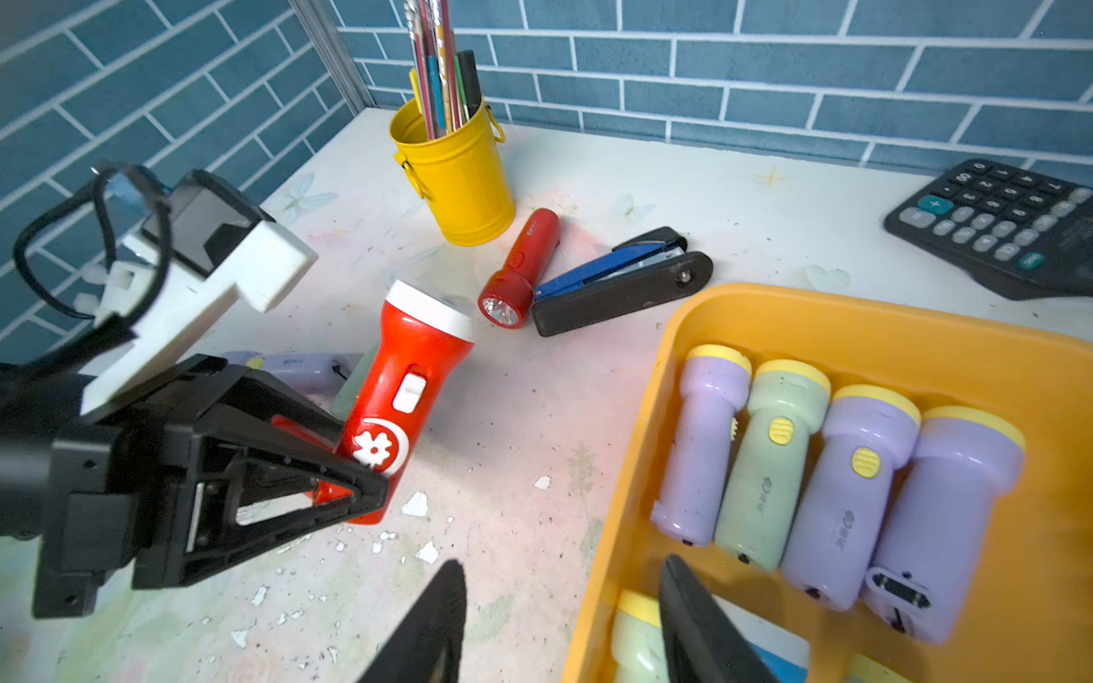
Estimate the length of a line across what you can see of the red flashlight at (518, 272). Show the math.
Physical size ≈ 12.5 cm
Endpoints: (494, 322), (550, 210)
Size in the image = √((550 − 494)² + (322 − 210)²) = 125 px
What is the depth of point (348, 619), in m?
0.27
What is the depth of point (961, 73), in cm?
33.8
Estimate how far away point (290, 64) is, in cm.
60.5
